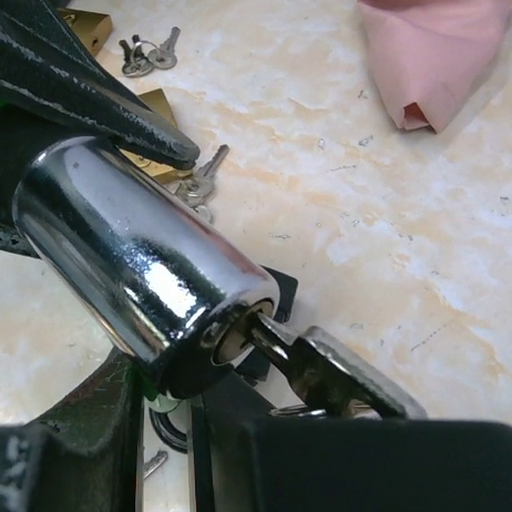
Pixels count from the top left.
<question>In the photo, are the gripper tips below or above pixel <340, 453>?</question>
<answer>above</answer>
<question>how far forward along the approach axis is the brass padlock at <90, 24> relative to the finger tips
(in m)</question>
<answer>around 0.279 m</answer>
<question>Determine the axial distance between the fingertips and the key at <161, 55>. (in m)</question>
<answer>around 0.252 m</answer>
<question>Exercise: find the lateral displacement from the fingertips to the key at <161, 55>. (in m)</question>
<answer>left by 0.013 m</answer>
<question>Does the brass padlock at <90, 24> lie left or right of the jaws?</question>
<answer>left</answer>
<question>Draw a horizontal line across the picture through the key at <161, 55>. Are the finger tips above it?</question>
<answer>no</answer>
